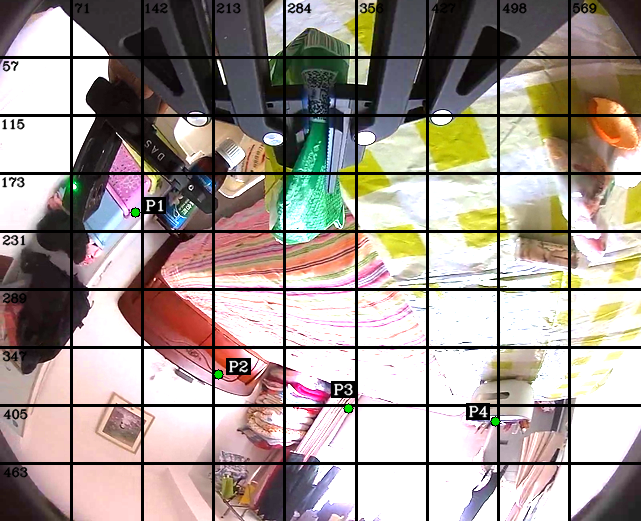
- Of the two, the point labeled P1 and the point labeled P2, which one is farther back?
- The point labeled P2.
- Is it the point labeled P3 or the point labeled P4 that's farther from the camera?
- The point labeled P3.
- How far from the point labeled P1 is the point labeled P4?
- 1.947 metres.
